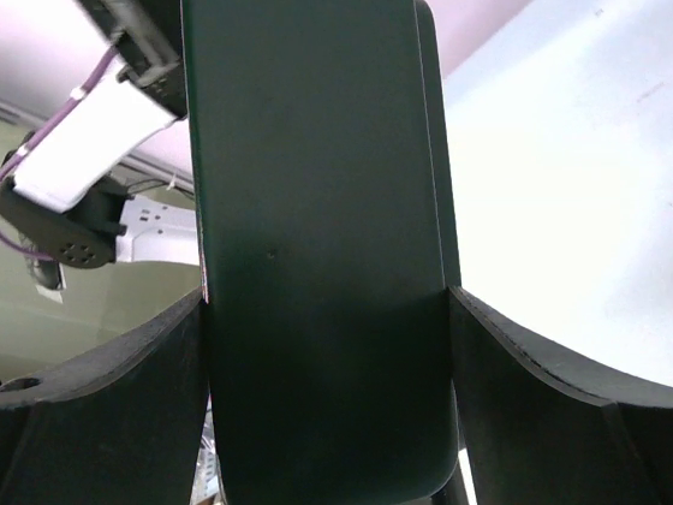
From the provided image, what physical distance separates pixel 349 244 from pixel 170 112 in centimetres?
30.1

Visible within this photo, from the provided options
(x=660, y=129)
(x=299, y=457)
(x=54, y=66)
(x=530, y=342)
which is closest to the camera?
(x=530, y=342)

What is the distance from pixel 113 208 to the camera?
500 mm

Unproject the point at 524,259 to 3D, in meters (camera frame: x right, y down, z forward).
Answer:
(0.200, 0.007, 0.499)

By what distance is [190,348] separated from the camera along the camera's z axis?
116 millimetres

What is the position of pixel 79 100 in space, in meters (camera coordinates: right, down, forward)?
(-0.217, -0.128, 0.391)

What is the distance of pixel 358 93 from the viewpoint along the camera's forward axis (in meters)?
0.142

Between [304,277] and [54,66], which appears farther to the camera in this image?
[54,66]

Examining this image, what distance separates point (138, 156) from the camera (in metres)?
0.841

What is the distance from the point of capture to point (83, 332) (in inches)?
84.32

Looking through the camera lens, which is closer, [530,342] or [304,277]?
[530,342]

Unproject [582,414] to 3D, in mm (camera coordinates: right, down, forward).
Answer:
(35, 23, 66)

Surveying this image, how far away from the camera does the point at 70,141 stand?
1.340 feet

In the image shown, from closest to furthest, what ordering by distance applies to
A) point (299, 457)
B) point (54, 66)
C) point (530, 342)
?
point (530, 342)
point (299, 457)
point (54, 66)

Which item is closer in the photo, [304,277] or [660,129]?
[304,277]

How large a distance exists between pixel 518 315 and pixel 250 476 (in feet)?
1.344

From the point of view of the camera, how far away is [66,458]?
2.55 inches

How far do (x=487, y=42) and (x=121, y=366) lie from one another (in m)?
0.709

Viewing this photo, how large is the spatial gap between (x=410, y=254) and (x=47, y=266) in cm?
77.8

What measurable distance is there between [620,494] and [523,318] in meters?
0.445

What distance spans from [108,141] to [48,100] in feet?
1.496

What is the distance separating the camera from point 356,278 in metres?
0.139

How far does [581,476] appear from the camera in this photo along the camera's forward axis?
68 mm
